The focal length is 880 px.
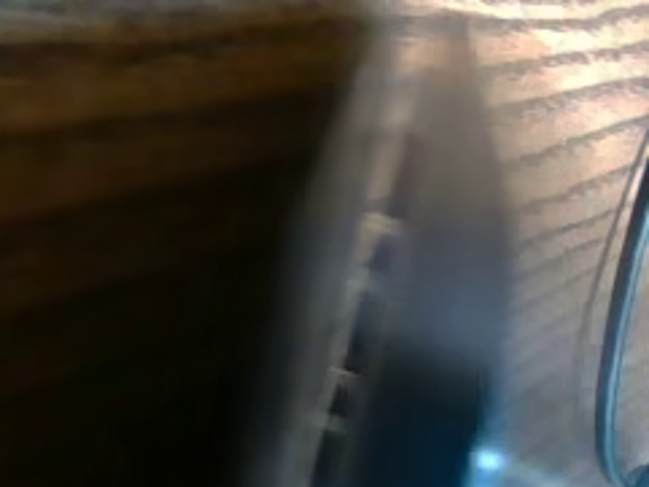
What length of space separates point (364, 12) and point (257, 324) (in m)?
0.035

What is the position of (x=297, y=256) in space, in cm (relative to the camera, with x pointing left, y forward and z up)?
(0.3, 9.8, -0.1)

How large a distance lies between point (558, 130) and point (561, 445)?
0.356 ft

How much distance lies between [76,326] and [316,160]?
3.2cm

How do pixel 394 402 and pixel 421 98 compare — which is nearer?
pixel 394 402

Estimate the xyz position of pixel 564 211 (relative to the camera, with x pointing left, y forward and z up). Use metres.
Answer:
(-0.044, 0.160, 0.006)

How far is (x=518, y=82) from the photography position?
12.5 centimetres

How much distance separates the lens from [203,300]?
0.287ft

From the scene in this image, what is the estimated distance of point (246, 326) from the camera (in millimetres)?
95

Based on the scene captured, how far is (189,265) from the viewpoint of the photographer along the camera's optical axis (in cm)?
8.3

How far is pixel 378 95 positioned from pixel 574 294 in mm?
103

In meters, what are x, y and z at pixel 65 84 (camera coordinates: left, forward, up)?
(0.019, 0.065, 0.012)

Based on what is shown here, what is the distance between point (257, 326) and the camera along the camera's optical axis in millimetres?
96

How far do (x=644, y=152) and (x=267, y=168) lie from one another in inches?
4.91

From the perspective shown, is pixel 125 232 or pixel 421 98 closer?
pixel 125 232

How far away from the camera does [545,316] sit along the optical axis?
0.175 m

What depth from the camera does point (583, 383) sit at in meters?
0.218

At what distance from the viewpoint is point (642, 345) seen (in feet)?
0.839

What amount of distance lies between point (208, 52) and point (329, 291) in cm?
4.0

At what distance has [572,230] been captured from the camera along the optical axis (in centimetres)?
16.9
